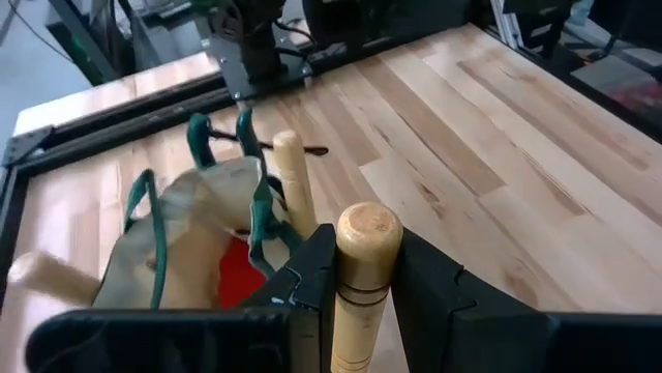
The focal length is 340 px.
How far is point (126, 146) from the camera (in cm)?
48.4
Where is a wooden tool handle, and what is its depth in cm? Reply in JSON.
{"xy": [288, 146], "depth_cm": 19.9}
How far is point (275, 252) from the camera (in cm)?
20.8
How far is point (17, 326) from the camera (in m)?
0.331
